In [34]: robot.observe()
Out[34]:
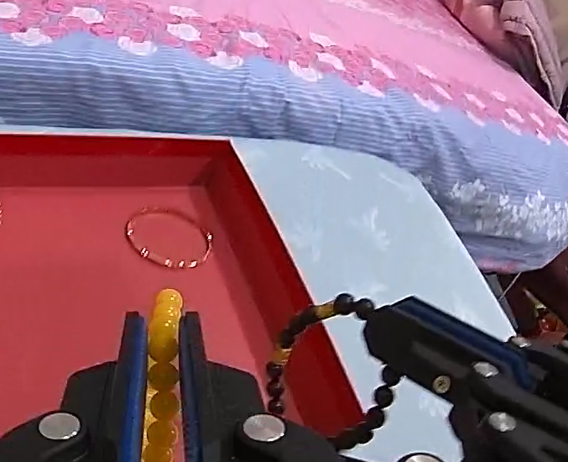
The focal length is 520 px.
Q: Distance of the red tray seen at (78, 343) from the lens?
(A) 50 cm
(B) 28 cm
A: (B)
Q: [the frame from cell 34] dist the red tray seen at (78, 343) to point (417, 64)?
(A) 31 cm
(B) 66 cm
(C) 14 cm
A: (B)
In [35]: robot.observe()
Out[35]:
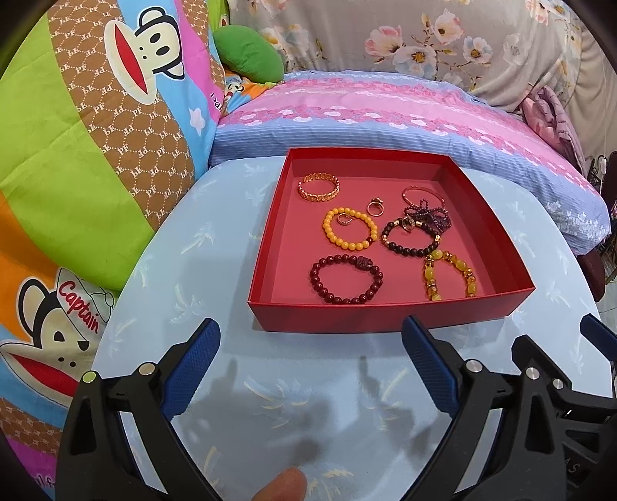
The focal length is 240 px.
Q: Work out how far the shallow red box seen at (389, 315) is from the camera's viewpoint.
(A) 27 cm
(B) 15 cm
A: (B)
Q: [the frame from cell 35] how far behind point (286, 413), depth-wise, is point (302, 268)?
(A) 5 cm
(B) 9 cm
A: (B)
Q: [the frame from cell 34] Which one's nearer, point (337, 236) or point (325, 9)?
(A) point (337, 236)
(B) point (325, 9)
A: (A)
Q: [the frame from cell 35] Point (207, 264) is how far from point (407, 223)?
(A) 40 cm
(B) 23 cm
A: (B)
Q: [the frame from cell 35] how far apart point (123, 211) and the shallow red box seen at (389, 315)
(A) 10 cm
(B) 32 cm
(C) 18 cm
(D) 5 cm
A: (B)
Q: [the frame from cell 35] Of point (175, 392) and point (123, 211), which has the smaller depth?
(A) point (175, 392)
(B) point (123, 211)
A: (A)
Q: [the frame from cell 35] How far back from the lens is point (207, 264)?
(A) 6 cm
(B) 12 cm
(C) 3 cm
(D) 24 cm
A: (D)
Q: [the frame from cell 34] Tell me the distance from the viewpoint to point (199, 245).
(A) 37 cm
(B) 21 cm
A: (A)
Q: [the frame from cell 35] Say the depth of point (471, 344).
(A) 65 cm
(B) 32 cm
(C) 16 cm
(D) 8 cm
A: (C)
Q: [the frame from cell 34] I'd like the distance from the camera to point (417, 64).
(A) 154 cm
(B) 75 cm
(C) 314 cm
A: (B)
